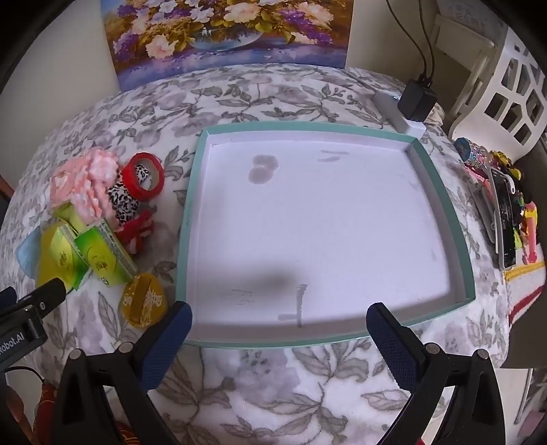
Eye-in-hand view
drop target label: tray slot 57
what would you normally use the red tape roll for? It's for sticking or sealing things together.
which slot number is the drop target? slot 57
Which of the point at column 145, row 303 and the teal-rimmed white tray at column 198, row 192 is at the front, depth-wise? The point at column 145, row 303
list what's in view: tray, red tape roll, small colorful items, black plug-in adapter, floral tablecloth, chair
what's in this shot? A white tray with a teal rim sits on a floral-patterned tablecloth, with a pile of small colorful items to its left and black gripper fingers at the bottom.
